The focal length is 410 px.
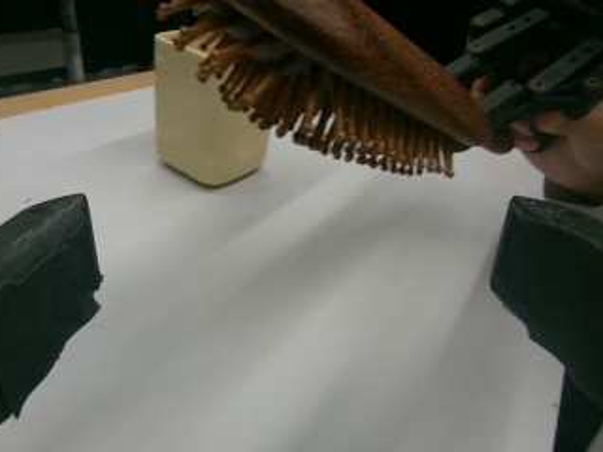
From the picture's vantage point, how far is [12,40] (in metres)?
1.400

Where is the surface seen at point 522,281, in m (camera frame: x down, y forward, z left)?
(0.011, 0.083, -0.043)

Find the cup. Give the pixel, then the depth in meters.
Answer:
[204,121], 0.307 meters

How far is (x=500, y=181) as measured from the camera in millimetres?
468

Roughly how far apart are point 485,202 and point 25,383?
1.402ft

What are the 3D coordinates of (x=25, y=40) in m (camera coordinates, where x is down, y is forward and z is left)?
(-0.694, 1.432, 1.031)

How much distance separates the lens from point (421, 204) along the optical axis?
397mm

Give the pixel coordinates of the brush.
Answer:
[338, 72]

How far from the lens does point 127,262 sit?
0.848 ft

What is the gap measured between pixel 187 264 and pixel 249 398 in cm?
10.3

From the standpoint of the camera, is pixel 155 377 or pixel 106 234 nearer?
pixel 155 377

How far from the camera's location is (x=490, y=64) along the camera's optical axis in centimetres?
23.2

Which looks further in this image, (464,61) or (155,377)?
(464,61)

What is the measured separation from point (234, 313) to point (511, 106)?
0.602ft

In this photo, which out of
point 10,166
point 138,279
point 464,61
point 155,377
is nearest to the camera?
point 155,377

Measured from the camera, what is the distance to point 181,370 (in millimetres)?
206

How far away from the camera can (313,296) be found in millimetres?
271

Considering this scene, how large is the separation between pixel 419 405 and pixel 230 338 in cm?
10.7

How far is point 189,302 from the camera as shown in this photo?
244 millimetres
